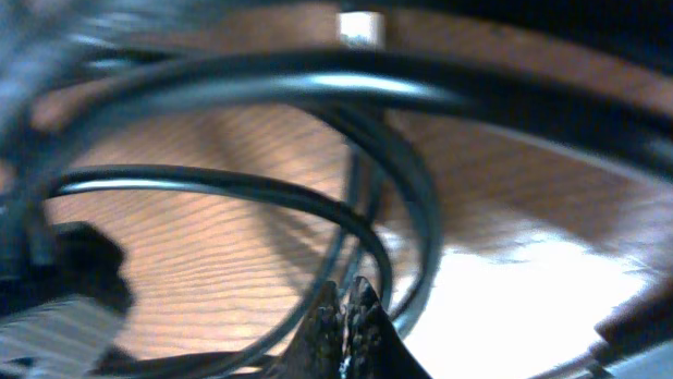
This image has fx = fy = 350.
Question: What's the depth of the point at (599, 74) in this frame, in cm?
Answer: 7.8

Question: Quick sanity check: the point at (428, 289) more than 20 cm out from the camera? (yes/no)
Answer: no

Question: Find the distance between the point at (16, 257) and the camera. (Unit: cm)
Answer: 5.8

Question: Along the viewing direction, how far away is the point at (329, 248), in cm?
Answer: 13.0

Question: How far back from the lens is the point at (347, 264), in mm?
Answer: 128

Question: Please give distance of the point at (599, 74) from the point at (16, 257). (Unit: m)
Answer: 0.119

